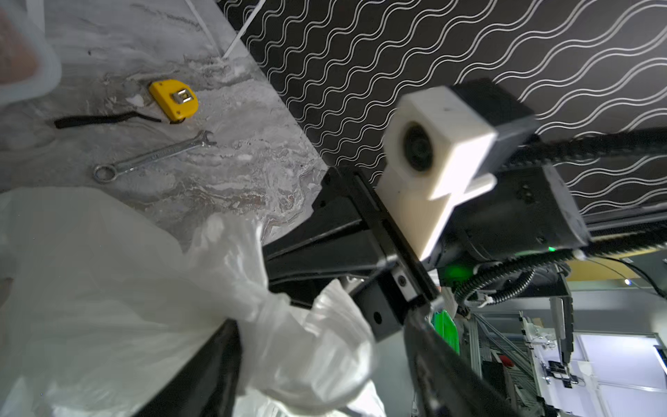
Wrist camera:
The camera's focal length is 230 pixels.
On which side of the metal spanner, right or left as the camera sees it, should a brace go so it doesn't tip when the gripper pushes it sideways?
Left.
If the camera had to dodge the metal spanner, which way should it dodge, right or left?
Right.
